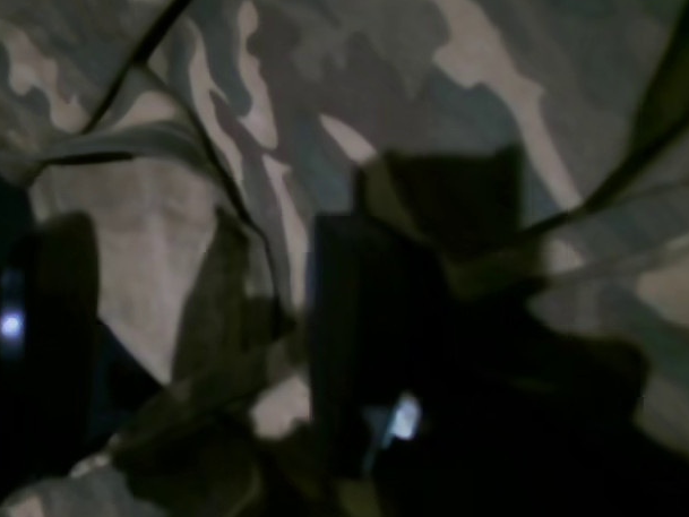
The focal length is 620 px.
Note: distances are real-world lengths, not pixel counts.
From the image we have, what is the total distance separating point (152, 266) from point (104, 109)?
0.065 m

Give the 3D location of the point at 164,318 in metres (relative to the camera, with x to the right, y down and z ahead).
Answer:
(-0.057, 0.019, 0.186)

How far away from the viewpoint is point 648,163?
0.155m

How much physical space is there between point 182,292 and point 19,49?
0.375ft

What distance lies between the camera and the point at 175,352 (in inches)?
7.24

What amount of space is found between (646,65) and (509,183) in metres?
0.037

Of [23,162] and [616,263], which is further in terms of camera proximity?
[23,162]

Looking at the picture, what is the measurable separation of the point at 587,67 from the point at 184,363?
0.428ft

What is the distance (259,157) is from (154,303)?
56mm

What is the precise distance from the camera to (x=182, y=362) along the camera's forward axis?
18.3 cm

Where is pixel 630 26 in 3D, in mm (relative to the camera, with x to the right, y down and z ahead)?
(63, -52, 159)

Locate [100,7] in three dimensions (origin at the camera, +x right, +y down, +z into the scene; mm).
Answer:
(-83, -86, 204)

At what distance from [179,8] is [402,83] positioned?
8.4 cm

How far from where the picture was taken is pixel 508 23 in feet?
0.553

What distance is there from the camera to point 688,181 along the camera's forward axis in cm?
14.8

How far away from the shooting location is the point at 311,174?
184 mm

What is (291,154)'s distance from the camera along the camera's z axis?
0.186m

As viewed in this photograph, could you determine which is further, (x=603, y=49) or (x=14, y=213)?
(x=14, y=213)

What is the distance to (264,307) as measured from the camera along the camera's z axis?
0.597 feet

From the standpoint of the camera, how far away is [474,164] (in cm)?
17.0

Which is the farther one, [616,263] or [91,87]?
[91,87]
